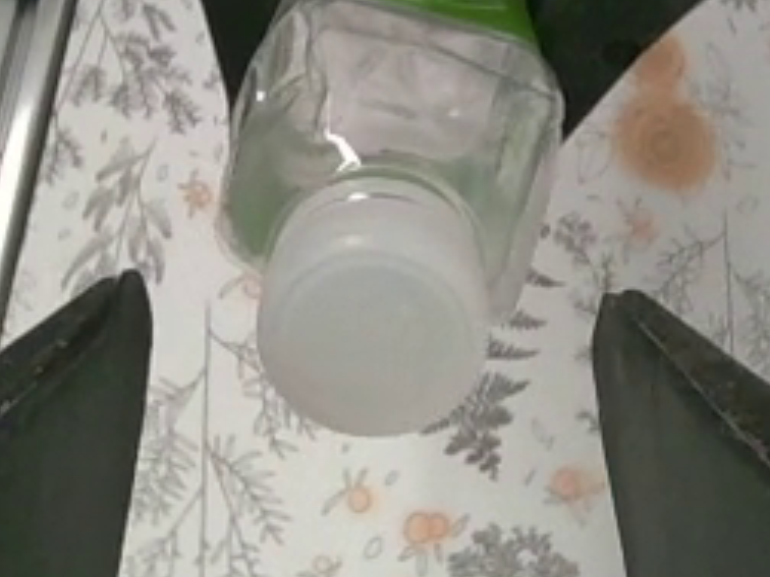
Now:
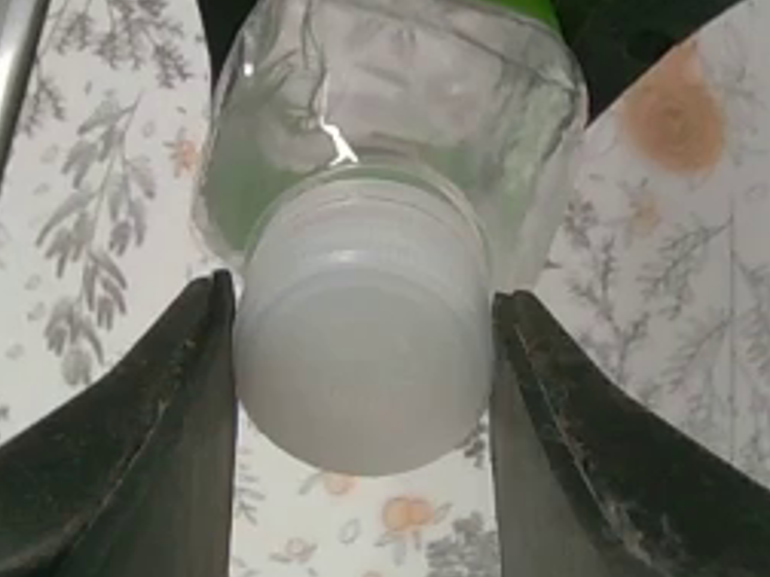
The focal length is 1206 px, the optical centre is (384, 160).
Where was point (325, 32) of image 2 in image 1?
[325, 57]
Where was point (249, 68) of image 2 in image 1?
[260, 95]
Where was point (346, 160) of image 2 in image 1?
[351, 163]
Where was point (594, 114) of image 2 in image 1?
[573, 119]
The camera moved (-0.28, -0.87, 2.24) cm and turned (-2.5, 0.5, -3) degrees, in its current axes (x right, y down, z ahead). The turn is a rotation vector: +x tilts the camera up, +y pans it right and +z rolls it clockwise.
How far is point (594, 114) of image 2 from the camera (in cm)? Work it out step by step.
Same point in image 1: (573, 119)
Lens distortion: small
With the camera's turn undone = (573, 119) rotated by (2.5, -0.5, 3) degrees = (566, 76)
Disparity in y = 76 - 114 = -38 px
Pixels from centre = 76 - 160 = -84 px
Depth = (focal length * move down - pixels from centre * move ahead) / disparity = (1206 * (-0.87) - (-84) * 2.24) / (-38) = (-1049.22 - (-188.16)) / (-38) = -861.06 / (-38) = 22.7 cm
